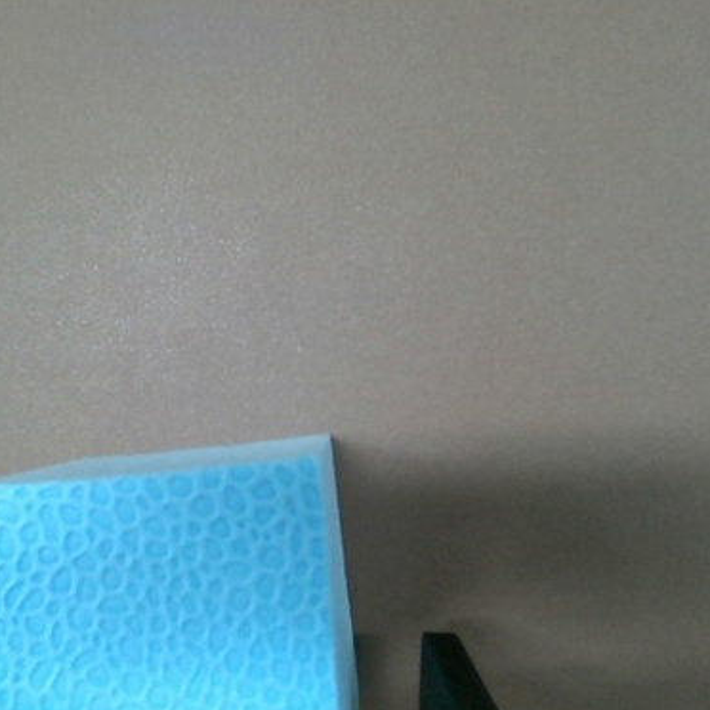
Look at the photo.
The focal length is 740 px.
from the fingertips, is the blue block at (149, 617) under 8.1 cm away Yes
